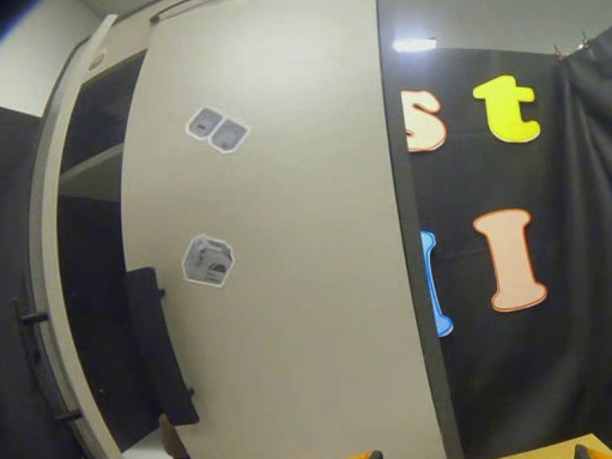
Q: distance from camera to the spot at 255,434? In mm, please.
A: About 307 mm.
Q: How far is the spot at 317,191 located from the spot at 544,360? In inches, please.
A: About 36.4 in.
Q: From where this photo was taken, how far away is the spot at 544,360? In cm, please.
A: About 83.5 cm.
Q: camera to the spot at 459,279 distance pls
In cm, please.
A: About 92.6 cm.
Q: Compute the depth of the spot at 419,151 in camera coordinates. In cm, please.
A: About 104.5 cm.
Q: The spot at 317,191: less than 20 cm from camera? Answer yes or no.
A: No.
